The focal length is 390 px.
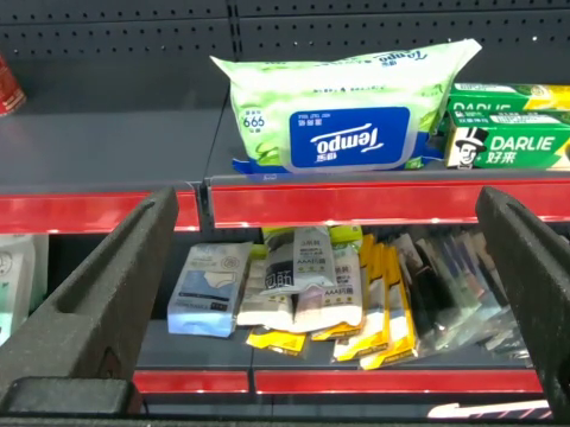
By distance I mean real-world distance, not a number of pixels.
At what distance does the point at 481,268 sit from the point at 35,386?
2.671 feet

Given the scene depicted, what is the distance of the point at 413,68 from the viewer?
284 mm

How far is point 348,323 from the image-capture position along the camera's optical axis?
66.2 centimetres

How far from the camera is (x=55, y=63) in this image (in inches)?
23.36

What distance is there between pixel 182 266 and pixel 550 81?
70.3cm

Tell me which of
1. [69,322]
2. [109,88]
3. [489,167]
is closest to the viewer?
[69,322]

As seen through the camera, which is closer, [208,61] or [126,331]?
[126,331]

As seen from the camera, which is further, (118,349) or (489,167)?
(489,167)

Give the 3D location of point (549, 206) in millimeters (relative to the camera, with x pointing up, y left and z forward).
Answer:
(6, -242, 351)

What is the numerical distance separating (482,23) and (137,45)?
1.643 feet

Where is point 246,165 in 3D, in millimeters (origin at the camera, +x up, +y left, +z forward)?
(45, 36, 364)

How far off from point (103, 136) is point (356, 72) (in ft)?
0.980

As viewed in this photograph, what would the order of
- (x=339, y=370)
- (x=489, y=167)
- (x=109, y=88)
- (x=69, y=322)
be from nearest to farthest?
(x=69, y=322) → (x=489, y=167) → (x=109, y=88) → (x=339, y=370)

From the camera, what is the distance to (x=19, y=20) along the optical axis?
56.8 cm

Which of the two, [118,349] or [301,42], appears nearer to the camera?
[118,349]

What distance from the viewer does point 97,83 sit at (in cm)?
53.9

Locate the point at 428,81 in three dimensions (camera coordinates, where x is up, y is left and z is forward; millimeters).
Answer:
(98, -106, 286)

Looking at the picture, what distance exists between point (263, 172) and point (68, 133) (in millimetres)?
258

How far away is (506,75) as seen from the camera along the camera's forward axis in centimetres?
50.8

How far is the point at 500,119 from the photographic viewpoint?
1.081 ft

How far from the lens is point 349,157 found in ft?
1.055

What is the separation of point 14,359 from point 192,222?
30.3cm

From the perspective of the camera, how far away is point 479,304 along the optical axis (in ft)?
2.266
